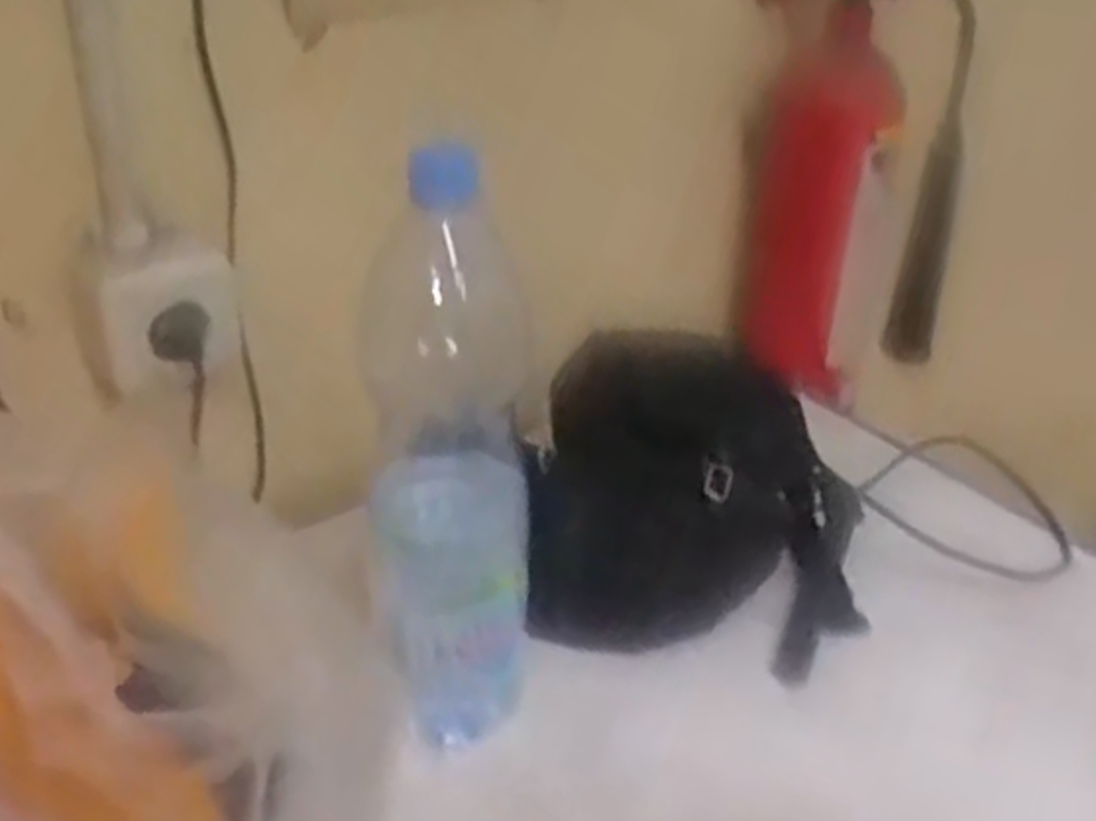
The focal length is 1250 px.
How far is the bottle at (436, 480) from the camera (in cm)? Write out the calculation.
Edges: (444, 139), (444, 746)
Real span ≈ 29.7 cm
Span in the image = 746 − 139 = 607 px
Depth = focal length × real span / span in the image = 1250 × 29.7 / 607 = 61.2 cm
